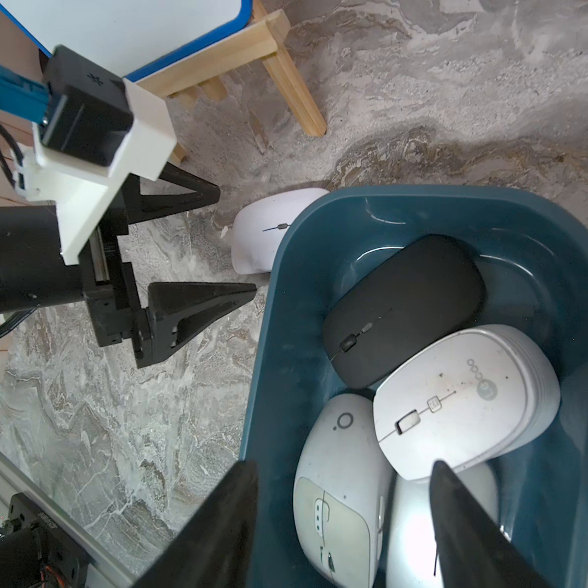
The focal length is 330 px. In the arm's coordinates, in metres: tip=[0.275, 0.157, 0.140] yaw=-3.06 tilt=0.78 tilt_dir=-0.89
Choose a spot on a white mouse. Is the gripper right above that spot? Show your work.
White mouse: at (343, 470)
Spot straight below the gripper: (429, 417)
Error right in the picture ≈ -0.054 m
Error up in the picture ≈ -0.034 m
Picture right, in the arm's axes = (cos(yaw), sin(yaw)) = (cos(-3.06), sin(-3.06)) = (-0.997, -0.082)
Picture up, in the arm's axes = (-sin(yaw), cos(yaw)) = (0.082, -0.997)
Move = error right × picture right + error up × picture up = -0.054 × (-0.997, -0.082) + (-0.034) × (0.082, -0.997) = (0.051, 0.038) m
Goal = tip + move = (0.275, 0.157) + (0.051, 0.038) = (0.326, 0.195) m
Length of the move = √(0.051² + 0.038²) = 0.064 m
Lined up (within 0.02 m)? 0.064 ≥ 0.02, so no
